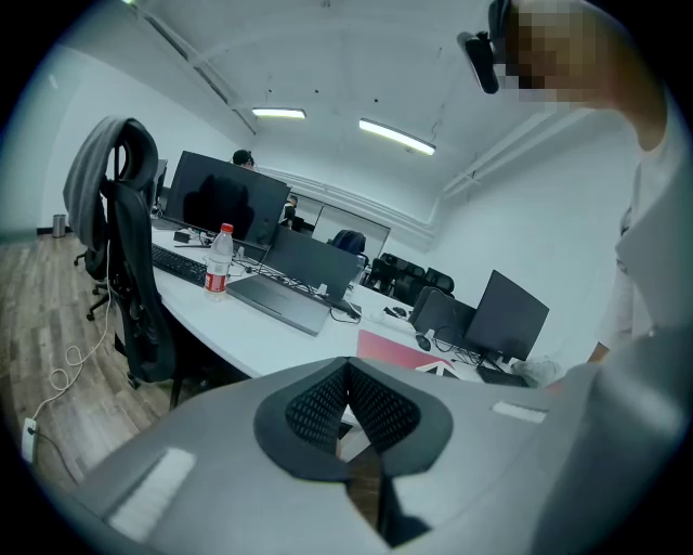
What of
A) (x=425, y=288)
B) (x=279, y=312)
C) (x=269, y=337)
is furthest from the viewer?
(x=425, y=288)

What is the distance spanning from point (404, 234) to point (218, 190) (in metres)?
3.677

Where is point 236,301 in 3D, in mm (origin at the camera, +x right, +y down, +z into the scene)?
(-341, 78, 460)

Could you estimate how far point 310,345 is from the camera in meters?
0.429

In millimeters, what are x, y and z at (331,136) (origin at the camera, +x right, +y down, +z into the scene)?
(-291, -3206, 3033)

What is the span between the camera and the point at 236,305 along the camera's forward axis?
44.5cm

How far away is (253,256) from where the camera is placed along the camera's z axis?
860 millimetres

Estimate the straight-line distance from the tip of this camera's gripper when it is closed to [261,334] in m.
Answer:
0.367

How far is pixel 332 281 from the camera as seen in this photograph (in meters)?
0.824

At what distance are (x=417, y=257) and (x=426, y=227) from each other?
0.777 metres

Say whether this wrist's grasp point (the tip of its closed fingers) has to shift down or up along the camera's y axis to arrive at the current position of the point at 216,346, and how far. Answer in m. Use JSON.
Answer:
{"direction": "down", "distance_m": 0.096}

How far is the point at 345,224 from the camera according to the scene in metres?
3.899

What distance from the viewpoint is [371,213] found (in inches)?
138.15

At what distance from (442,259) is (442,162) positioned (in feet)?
6.186

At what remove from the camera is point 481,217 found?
6.409 ft

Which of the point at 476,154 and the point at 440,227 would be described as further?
the point at 440,227

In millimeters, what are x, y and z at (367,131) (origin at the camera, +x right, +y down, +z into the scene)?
(444, -2831, 2549)

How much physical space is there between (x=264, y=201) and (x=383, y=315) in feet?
2.626

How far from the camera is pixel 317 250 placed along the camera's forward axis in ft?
2.646

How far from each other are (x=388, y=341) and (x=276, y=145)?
495.5 centimetres

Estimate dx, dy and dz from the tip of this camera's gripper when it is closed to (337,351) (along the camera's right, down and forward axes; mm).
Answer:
(-30, 163, 341)

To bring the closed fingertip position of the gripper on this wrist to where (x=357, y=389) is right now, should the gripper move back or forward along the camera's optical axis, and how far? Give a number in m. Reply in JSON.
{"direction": "back", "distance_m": 0.018}

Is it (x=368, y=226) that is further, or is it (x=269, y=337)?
(x=368, y=226)

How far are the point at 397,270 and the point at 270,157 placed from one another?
13.576 ft

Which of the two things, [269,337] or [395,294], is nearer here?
[269,337]

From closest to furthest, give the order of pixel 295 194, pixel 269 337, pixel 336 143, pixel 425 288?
pixel 269 337 < pixel 425 288 < pixel 336 143 < pixel 295 194

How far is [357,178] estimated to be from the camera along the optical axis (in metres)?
3.225
